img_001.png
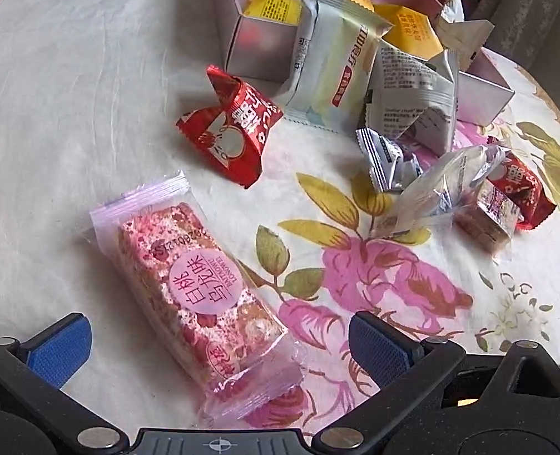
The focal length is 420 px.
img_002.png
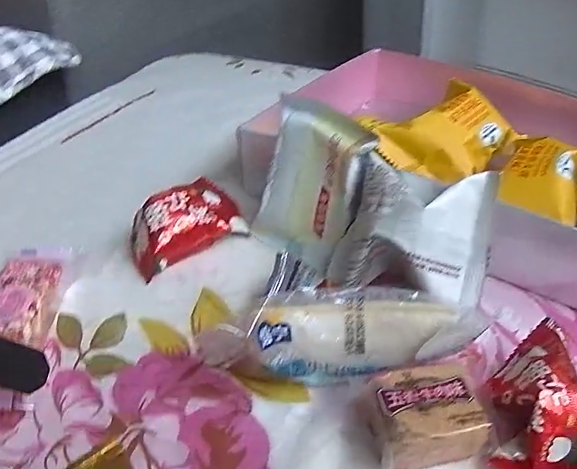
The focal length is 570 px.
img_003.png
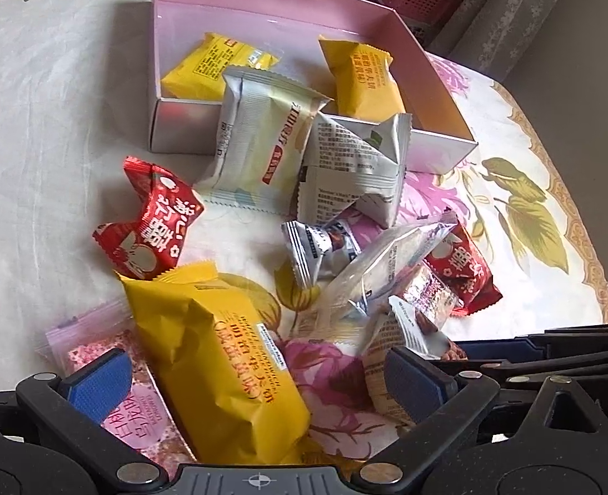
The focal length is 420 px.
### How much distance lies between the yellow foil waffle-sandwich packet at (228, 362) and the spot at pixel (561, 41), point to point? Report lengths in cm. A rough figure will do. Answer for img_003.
110 centimeters

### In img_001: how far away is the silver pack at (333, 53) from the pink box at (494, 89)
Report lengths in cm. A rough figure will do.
17 centimeters

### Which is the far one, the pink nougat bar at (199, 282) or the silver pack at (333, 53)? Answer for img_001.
the silver pack

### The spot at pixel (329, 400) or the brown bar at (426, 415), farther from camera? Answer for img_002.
the spot at pixel (329, 400)

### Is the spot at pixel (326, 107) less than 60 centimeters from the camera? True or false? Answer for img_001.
true

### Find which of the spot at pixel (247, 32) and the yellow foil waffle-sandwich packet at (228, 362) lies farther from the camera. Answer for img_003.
the spot at pixel (247, 32)

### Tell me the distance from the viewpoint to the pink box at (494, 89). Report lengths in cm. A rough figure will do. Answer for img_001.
31 centimeters

